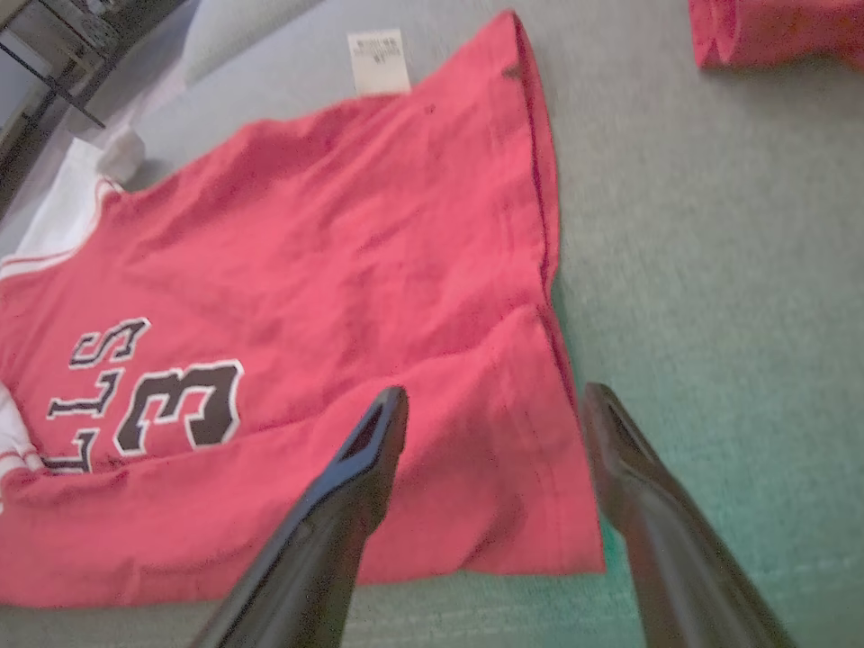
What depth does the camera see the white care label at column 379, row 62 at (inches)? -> 8.8 inches
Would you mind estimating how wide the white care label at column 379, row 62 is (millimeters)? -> 27 millimeters
